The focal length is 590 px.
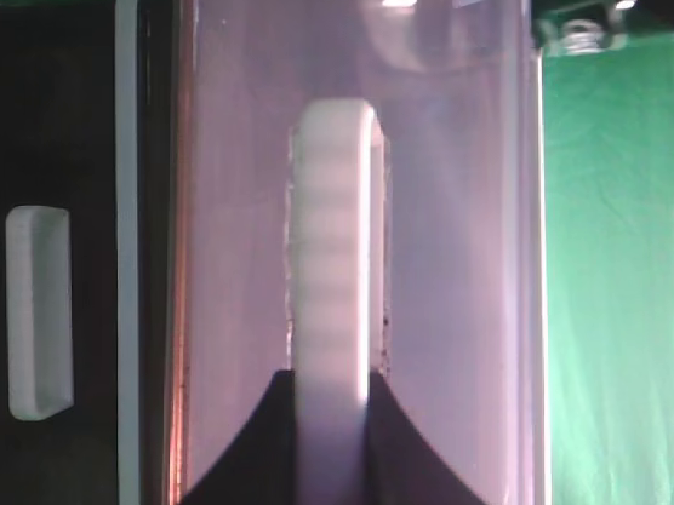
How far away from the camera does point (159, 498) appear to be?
1.192 ft

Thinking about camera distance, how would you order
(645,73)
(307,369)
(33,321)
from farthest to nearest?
1. (645,73)
2. (33,321)
3. (307,369)

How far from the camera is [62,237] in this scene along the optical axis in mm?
367

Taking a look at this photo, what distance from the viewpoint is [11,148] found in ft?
1.241

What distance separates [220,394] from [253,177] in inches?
4.05

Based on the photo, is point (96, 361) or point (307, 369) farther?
point (96, 361)

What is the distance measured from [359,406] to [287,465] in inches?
0.69

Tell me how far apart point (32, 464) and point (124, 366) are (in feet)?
0.268

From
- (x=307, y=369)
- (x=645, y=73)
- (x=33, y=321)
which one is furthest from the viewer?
(x=645, y=73)

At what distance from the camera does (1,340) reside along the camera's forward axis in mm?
370

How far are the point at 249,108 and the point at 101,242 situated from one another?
15.5 cm

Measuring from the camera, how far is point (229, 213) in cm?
28.0

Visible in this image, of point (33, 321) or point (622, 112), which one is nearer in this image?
point (33, 321)

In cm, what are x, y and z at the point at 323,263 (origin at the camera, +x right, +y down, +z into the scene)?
(-0.2, 0.2, 10.0)

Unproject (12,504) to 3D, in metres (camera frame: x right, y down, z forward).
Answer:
(-0.198, 0.154, 0.366)

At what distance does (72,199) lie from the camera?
0.377 m

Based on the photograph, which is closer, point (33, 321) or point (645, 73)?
point (33, 321)

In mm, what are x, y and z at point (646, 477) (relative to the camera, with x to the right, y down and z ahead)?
(229, 166, 451)

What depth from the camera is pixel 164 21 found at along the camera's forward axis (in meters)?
0.382

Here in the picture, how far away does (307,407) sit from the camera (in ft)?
0.322

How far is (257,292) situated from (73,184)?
0.572 feet

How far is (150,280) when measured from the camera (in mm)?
377

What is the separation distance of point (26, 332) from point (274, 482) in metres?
0.297
